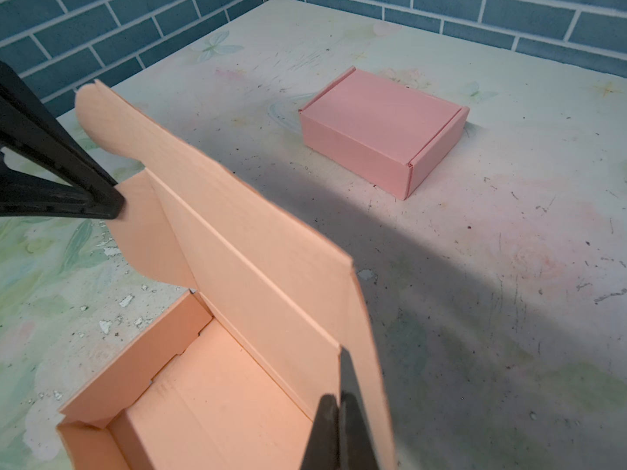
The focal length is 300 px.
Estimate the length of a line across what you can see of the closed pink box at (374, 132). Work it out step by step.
True span ~ 11.1 cm
Opposite edges: (352, 171), (402, 85)
Span in the image = sqrt((402 - 352)**2 + (171 - 85)**2) = 99 px
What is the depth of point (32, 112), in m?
0.142
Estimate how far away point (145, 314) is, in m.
0.268
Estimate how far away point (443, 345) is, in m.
0.224
